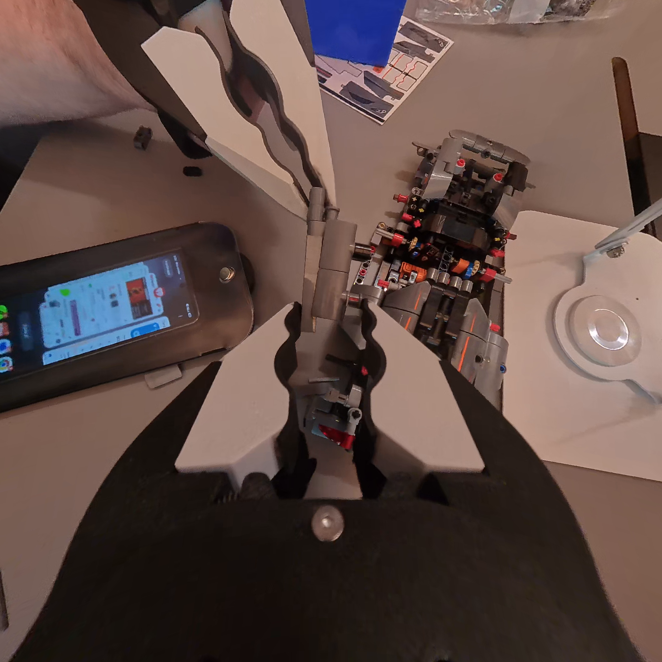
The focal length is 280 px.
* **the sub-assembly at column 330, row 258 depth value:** 14 cm
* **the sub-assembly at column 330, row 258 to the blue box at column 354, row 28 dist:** 30 cm
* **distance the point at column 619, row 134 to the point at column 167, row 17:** 45 cm
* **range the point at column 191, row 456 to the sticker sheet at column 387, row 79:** 40 cm
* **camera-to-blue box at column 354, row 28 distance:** 28 cm
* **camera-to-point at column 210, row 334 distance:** 21 cm
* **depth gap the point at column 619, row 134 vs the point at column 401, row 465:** 24 cm
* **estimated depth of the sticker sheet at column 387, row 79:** 31 cm
